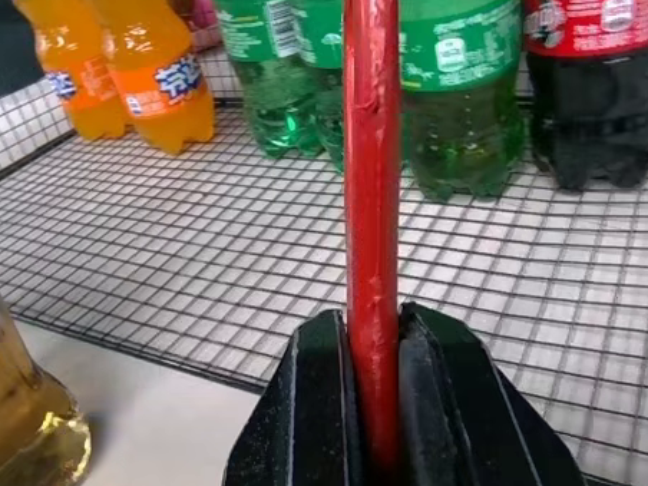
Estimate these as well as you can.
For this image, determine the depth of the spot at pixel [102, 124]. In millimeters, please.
About 484 millimeters.
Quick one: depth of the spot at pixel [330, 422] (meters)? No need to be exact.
It's 0.06 meters away.
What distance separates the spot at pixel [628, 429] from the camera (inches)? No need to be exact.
Roughly 7 inches.
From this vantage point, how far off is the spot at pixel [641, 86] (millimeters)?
It's roughly 254 millimeters from the lens.
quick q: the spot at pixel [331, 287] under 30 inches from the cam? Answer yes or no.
yes
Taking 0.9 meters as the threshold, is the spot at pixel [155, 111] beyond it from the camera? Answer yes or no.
no
